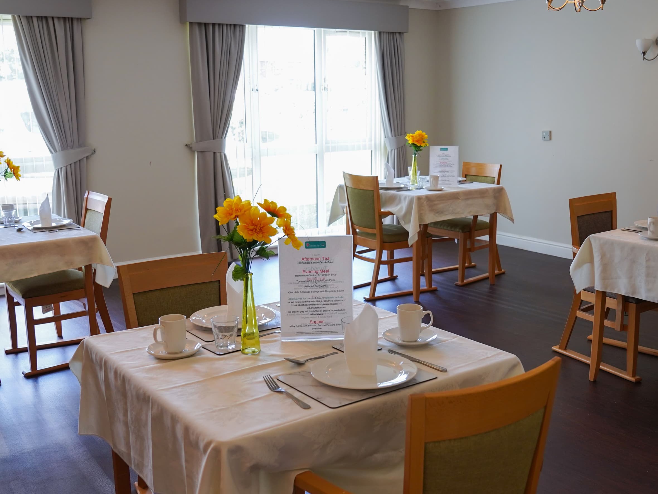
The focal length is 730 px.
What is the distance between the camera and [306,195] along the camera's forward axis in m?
7.31

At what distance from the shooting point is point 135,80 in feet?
19.8

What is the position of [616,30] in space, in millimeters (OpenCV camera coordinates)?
(2392, -1800, 6016)

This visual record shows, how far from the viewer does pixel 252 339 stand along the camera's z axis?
2085mm

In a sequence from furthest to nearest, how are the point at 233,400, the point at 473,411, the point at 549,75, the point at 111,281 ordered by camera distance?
the point at 549,75, the point at 111,281, the point at 233,400, the point at 473,411

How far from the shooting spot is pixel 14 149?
18.6ft

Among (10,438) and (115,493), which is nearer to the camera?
(115,493)

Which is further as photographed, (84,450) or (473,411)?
(84,450)

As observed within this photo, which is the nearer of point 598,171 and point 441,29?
point 598,171

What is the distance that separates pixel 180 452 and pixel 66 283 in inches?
102

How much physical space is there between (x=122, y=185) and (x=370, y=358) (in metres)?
4.65

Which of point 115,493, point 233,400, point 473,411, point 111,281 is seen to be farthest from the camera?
point 111,281

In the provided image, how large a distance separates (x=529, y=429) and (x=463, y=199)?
410 centimetres

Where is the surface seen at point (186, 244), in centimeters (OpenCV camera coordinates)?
(-127, -2, 649)

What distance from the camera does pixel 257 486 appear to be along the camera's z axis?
1.61m

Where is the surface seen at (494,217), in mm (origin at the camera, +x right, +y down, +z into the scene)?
(1308, -235, 5709)

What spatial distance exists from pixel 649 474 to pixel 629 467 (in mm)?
82

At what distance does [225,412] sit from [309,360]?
1.24 feet

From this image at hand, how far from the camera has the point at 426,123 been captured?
26.0 ft

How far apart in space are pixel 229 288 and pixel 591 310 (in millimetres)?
2747

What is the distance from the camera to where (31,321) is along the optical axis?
3930 mm

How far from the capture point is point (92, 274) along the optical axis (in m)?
4.10

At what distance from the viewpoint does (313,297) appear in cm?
219
